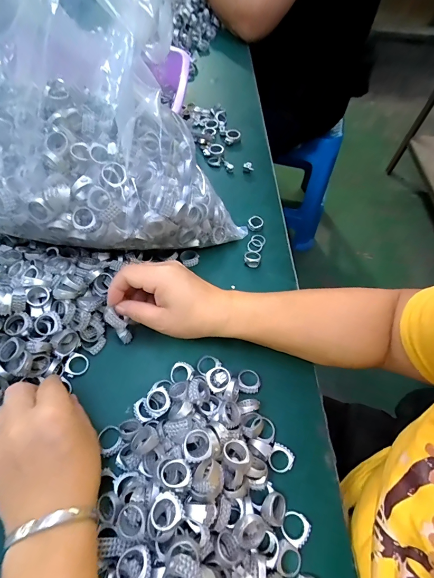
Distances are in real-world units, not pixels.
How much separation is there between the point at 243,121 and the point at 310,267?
84.2 cm

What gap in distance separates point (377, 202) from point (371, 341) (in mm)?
1128

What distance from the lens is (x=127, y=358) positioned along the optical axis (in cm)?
33.4

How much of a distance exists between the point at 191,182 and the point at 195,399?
0.785 ft

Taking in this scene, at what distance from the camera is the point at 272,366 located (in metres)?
0.330

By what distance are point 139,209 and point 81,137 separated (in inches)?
4.11

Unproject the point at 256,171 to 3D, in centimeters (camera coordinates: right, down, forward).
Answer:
(6.4, -19.0, 49.4)

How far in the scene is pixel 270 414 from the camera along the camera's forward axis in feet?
1.015

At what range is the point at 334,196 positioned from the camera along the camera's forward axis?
1156mm

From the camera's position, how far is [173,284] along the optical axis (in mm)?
281

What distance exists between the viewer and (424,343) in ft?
0.855

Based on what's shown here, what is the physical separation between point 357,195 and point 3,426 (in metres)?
1.293

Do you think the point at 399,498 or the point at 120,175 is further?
the point at 120,175

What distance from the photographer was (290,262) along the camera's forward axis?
414 millimetres

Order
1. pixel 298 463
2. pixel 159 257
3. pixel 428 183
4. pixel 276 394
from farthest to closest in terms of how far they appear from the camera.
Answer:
1. pixel 428 183
2. pixel 159 257
3. pixel 276 394
4. pixel 298 463

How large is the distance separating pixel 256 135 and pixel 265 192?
0.496 ft

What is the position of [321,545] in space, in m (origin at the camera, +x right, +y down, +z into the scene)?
(0.088, 0.214, 0.255)

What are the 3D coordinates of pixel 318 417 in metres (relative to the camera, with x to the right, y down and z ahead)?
(0.103, 0.131, 0.311)

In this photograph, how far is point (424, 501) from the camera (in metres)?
0.210

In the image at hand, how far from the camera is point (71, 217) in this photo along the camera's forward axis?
0.977 ft

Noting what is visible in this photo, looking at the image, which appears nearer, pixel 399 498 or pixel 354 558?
pixel 399 498

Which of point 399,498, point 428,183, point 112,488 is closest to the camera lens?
point 399,498

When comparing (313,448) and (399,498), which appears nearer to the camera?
(399,498)
